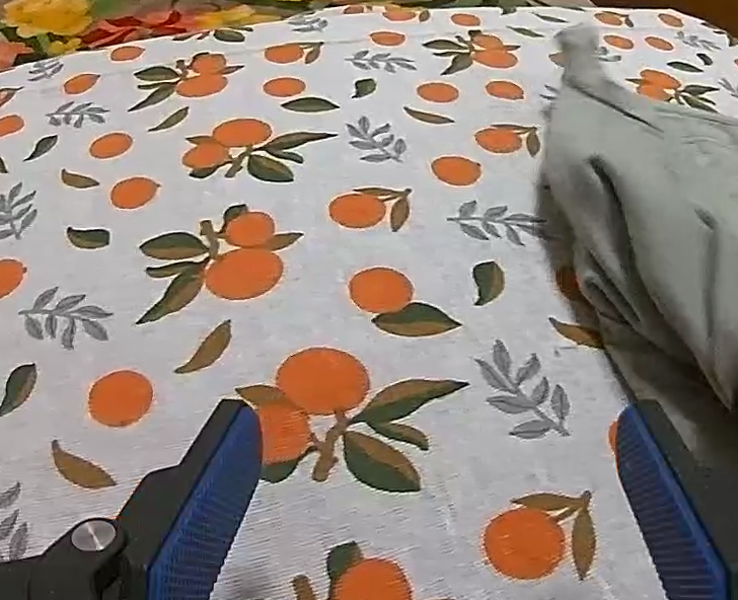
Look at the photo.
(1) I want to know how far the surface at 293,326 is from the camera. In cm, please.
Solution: 19.6 cm
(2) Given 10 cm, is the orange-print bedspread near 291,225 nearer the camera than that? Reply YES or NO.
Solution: NO
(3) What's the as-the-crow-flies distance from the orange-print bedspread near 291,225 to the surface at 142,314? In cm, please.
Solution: 6.4 cm
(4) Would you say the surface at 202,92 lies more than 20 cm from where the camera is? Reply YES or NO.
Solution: YES
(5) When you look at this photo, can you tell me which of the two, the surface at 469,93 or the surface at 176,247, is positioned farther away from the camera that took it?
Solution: The surface at 469,93
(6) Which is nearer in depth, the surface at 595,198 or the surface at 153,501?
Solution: The surface at 153,501
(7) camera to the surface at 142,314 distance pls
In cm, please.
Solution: 19.6 cm
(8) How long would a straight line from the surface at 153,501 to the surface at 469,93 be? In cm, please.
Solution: 26.2 cm
